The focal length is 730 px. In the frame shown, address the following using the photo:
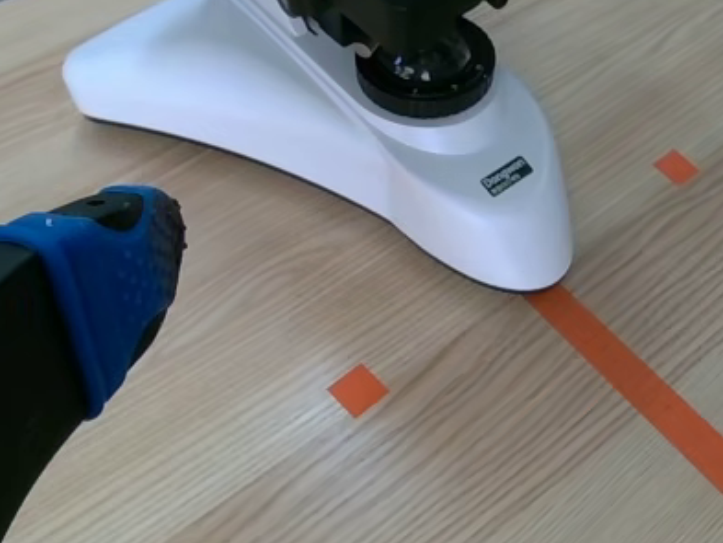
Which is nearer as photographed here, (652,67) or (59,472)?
(59,472)

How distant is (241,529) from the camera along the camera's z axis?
30.4 centimetres

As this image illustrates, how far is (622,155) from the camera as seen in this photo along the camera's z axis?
0.40m

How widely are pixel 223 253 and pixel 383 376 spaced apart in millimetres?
108

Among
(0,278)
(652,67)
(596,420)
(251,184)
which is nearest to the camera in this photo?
(0,278)

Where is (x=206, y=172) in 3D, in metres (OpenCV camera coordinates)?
(-0.086, -0.056, 0.409)

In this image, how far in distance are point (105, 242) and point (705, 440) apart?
28.9 centimetres

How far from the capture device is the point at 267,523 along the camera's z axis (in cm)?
30.4

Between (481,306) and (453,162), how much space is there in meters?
0.07

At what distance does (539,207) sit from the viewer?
0.32 metres

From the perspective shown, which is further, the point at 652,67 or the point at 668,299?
the point at 652,67

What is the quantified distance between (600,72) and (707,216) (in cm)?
12.0

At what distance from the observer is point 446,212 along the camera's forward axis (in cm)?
32.1

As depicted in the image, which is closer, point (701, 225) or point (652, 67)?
point (701, 225)

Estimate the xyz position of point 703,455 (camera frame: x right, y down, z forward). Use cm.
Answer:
(14.7, 7.9, 30.5)

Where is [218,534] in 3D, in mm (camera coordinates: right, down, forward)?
(-57, 106, 303)

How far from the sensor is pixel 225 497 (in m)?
0.31

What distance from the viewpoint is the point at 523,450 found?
312 mm

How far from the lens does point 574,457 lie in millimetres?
309

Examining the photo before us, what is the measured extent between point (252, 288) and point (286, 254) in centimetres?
2.4

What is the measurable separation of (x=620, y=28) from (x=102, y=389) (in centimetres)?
44.8

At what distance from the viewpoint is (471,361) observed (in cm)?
33.6

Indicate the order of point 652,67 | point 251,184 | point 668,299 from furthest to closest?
point 652,67 → point 251,184 → point 668,299
